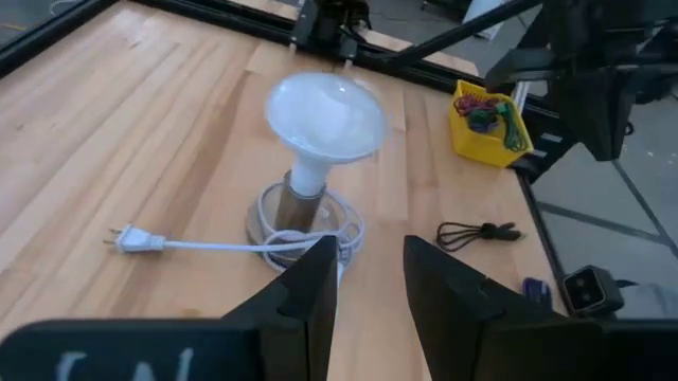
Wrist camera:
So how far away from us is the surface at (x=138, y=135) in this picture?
Close to 41.2 centimetres.
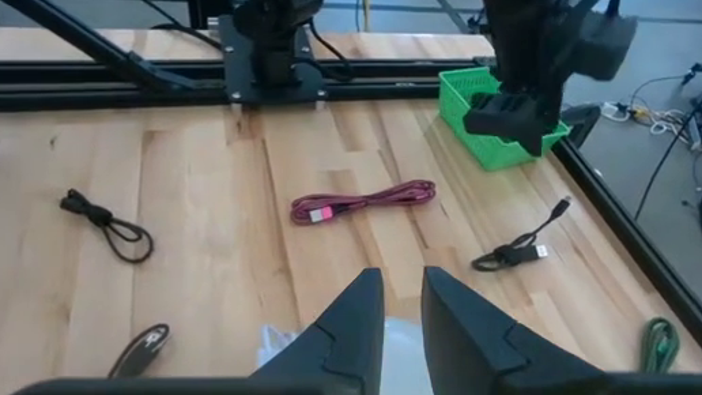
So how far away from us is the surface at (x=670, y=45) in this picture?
Close to 303.2 centimetres.
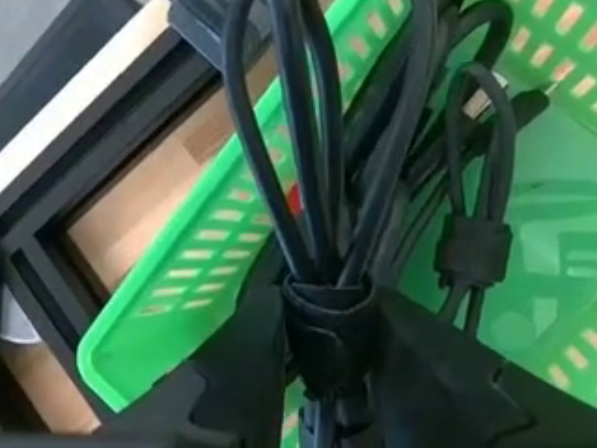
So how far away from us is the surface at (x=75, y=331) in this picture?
Close to 20.5 centimetres.
